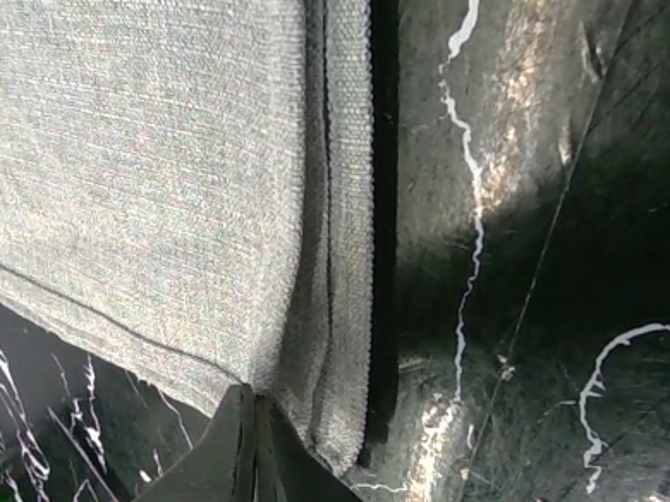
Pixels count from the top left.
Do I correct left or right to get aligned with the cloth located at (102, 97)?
left

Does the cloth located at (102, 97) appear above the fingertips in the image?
yes

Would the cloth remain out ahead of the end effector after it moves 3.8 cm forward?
yes

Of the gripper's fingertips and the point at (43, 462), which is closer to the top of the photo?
the gripper's fingertips

